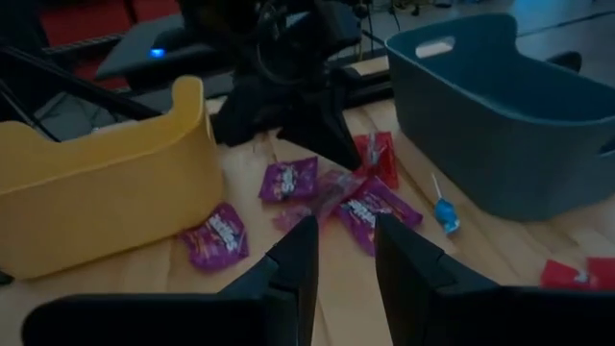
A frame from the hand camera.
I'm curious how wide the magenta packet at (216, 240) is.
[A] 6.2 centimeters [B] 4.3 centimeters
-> [A] 6.2 centimeters
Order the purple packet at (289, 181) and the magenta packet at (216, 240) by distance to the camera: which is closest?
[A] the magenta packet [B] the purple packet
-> [A] the magenta packet
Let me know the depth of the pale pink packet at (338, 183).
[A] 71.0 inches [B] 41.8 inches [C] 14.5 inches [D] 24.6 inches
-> [C] 14.5 inches
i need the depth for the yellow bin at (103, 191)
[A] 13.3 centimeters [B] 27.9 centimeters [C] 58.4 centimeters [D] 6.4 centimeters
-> [B] 27.9 centimeters
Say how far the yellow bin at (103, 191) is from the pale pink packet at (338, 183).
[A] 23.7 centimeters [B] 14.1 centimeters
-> [A] 23.7 centimeters
